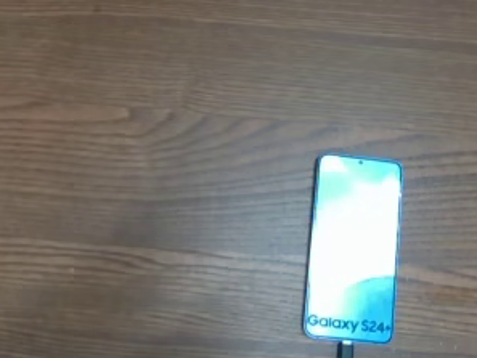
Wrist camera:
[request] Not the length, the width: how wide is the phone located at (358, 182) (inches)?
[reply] 2.9 in.
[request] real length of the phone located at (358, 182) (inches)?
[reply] 6.1 in.
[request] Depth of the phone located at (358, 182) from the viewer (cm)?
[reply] 45.4 cm.
